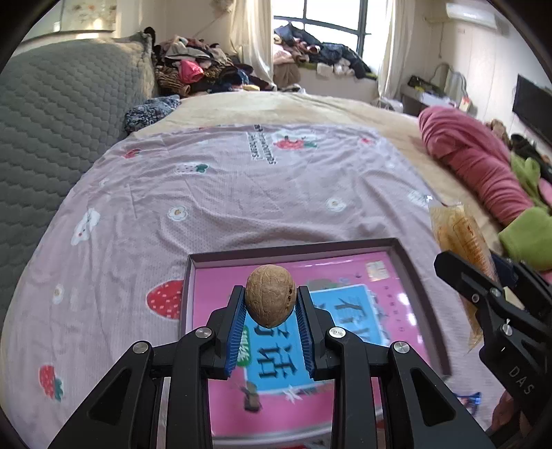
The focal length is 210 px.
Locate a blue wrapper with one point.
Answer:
(469,400)

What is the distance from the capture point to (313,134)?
59.0cm

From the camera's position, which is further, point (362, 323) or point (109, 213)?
point (109, 213)

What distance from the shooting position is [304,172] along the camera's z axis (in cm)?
42.3

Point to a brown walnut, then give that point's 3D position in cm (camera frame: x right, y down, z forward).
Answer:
[270, 300], at (-0.1, 3.1, 10.1)

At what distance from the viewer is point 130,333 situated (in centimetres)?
20.0

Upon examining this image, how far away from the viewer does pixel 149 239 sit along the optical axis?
0.29m

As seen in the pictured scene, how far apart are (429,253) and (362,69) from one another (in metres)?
2.69

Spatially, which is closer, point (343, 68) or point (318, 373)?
point (318, 373)

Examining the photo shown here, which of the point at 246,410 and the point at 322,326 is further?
the point at 246,410

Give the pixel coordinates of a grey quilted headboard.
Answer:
(58, 117)

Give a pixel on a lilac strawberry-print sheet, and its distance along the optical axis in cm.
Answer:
(241, 193), 36.7 cm

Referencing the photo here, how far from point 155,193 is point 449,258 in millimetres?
439

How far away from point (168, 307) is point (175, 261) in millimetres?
69

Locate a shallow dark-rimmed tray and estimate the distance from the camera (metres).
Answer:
(407, 262), 0.265 metres

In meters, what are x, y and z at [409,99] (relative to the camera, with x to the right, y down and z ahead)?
(1.797, -1.805, 1.927)

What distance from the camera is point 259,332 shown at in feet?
0.73

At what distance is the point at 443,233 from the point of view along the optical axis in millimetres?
103

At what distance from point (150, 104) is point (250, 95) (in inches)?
22.39

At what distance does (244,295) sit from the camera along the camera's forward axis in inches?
4.29

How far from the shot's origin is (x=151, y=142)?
1.705 feet

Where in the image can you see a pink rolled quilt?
[476, 162]

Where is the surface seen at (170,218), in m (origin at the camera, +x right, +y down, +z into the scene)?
(-0.167, -0.030, 0.321)
